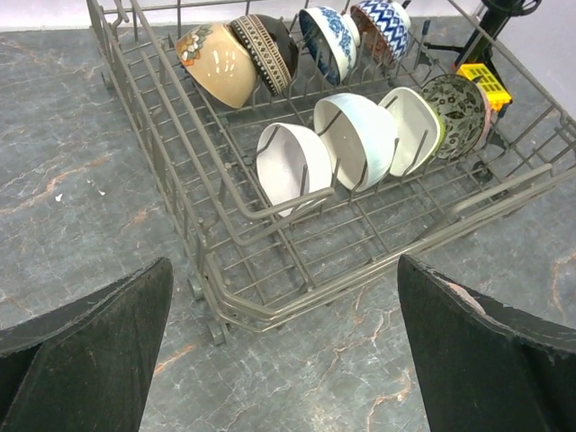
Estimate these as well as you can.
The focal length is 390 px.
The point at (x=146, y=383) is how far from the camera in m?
About 0.12 meters
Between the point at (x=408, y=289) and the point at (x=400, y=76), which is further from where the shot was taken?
The point at (x=400, y=76)
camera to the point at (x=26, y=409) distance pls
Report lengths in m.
About 0.07 meters
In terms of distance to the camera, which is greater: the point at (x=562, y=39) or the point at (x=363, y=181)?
The point at (x=562, y=39)
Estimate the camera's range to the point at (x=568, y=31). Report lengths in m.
About 0.78 meters
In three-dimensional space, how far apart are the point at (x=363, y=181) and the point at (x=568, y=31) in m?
About 0.67 meters
